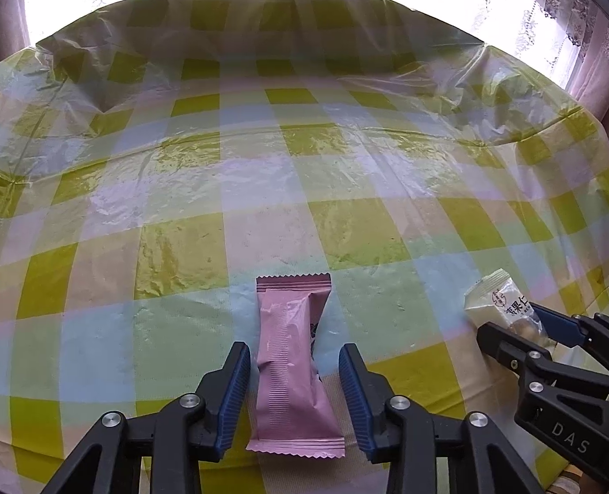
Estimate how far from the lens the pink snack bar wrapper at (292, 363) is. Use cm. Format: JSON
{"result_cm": 10}
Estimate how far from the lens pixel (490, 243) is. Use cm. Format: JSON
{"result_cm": 19}
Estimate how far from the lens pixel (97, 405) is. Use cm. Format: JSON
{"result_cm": 9}
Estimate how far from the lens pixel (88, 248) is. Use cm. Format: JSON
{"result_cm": 15}
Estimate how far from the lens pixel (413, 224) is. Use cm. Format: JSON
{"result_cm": 19}
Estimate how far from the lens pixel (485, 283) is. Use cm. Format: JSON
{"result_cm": 15}
